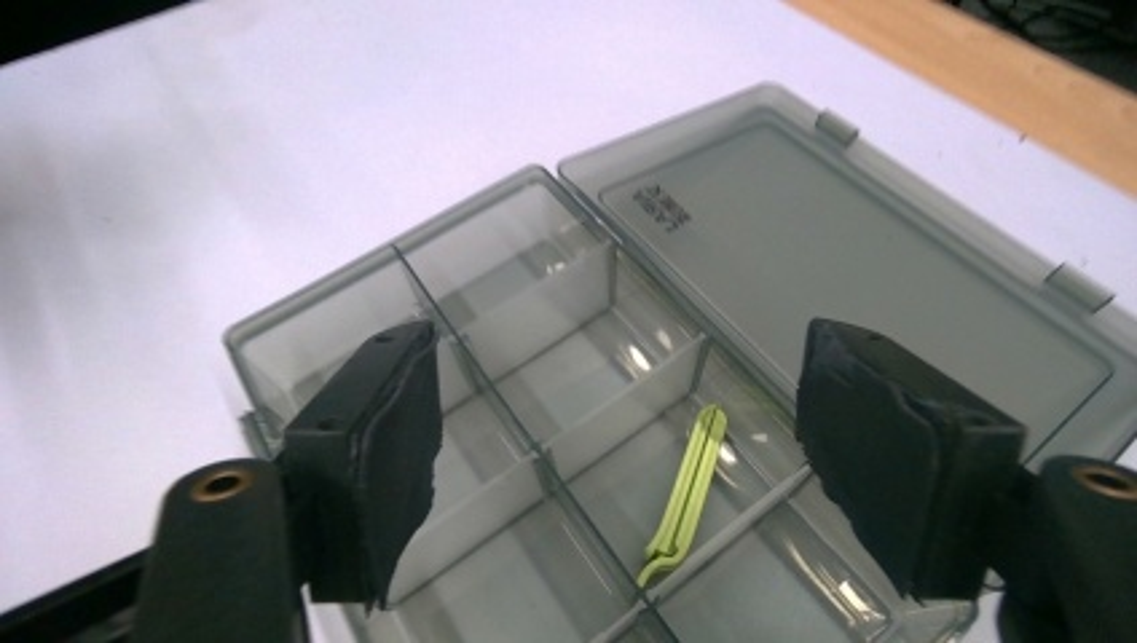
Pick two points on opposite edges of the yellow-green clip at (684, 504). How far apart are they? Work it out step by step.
Physical size ~ 5.8 cm
Edges: (659, 572), (720, 409)
Size in pixels = sqrt((720 - 659)**2 + (572 - 409)**2) = 174 px
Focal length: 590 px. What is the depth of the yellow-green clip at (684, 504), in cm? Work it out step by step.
Depth = focal length * physical size / size in pixels = 590 * 5.8 / 174 = 19.7 cm
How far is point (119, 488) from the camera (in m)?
0.211
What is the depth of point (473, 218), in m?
0.222
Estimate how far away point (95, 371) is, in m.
0.240
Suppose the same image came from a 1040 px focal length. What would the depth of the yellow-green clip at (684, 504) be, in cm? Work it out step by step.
Depth = focal length * physical size / size in pixels = 1040 * 5.8 / 174 = 34.7 cm
